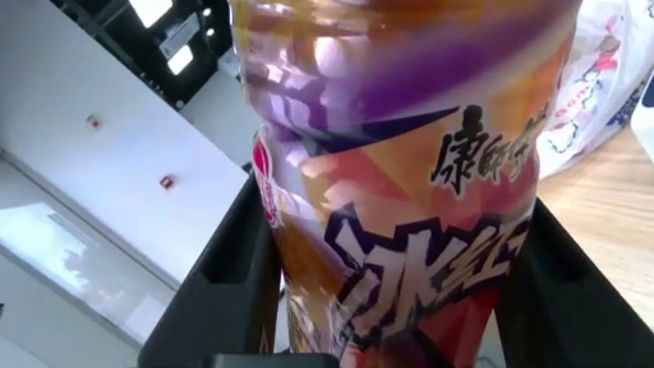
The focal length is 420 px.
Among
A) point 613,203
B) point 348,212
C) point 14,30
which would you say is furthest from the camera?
point 14,30

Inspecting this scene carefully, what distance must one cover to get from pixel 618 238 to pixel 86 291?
114.47 inches

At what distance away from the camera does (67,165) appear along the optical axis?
2.573 m

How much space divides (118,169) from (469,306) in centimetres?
289.4

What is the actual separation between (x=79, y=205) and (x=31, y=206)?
0.802 ft

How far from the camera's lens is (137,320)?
2.684 metres

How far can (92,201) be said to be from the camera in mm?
2620

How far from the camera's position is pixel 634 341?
0.065 metres

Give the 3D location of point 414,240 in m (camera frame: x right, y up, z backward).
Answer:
(0.015, -0.010, -0.071)

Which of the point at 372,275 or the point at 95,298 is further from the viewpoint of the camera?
the point at 95,298

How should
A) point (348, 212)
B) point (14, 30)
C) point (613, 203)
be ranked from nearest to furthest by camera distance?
point (348, 212), point (613, 203), point (14, 30)

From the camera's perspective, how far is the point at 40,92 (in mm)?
2519

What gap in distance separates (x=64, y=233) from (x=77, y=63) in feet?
3.371

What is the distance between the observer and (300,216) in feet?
0.248

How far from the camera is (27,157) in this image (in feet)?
8.240

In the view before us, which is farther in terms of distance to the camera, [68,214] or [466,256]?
[68,214]

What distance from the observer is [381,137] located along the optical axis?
6.3 cm

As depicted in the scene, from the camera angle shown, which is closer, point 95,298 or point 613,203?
point 613,203

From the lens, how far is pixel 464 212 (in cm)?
7.0

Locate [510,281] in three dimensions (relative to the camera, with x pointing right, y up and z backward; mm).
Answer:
(40, -21, -88)

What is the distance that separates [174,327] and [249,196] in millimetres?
36

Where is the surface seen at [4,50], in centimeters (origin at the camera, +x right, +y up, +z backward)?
(-185.0, 77.0, -246.1)

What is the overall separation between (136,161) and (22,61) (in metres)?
0.830
